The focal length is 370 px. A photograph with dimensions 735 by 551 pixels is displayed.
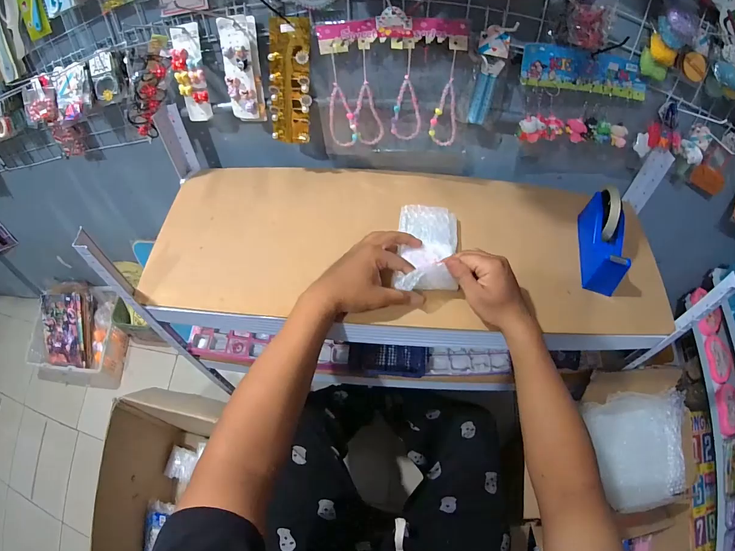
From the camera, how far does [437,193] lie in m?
0.598

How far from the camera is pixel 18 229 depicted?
966 millimetres

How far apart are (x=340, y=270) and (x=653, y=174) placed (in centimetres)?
61.7

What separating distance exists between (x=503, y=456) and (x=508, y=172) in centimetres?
54.0

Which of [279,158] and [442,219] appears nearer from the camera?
[442,219]

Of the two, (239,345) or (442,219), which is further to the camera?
(239,345)

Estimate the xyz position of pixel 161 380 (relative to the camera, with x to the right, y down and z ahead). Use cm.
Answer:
(-73.1, 37.2, 114.4)

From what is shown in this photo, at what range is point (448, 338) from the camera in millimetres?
690

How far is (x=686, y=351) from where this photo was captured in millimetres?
1076

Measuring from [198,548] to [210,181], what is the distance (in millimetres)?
577

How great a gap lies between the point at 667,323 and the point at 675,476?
38.0cm

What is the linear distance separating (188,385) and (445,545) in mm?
1057

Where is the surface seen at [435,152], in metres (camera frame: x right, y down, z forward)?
(0.122, -0.221, 0.638)

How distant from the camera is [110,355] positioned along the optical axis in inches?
44.83

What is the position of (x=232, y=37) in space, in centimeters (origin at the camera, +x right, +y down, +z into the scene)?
(-19.0, -34.7, 43.2)

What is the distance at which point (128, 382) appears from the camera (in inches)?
44.69

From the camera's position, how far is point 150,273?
0.516m

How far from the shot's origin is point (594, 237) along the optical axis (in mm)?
509

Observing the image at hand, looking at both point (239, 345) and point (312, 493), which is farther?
point (239, 345)

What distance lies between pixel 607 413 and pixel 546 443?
1.172 ft

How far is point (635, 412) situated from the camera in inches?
23.40
